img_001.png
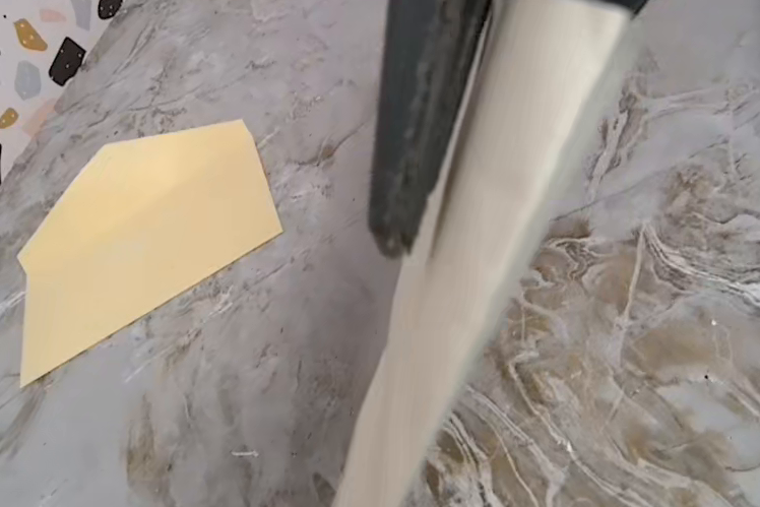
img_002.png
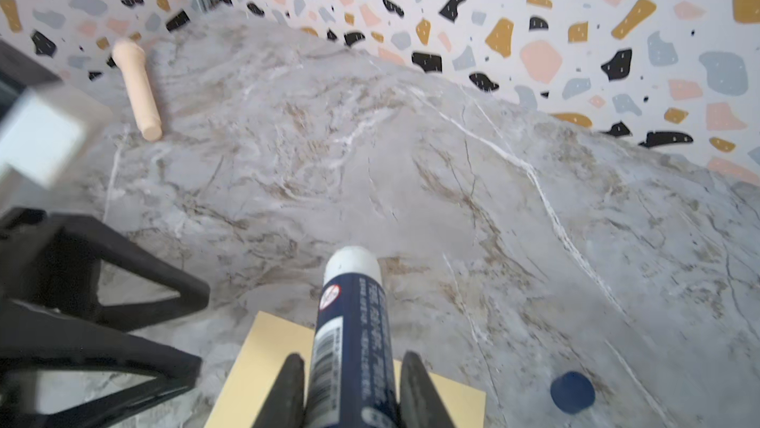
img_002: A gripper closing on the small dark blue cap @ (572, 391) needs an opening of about 3.3 centimetres.
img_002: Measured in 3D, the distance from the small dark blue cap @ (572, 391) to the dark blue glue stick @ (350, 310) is 27.8 centimetres.
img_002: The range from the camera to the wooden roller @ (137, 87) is 55.6 centimetres.
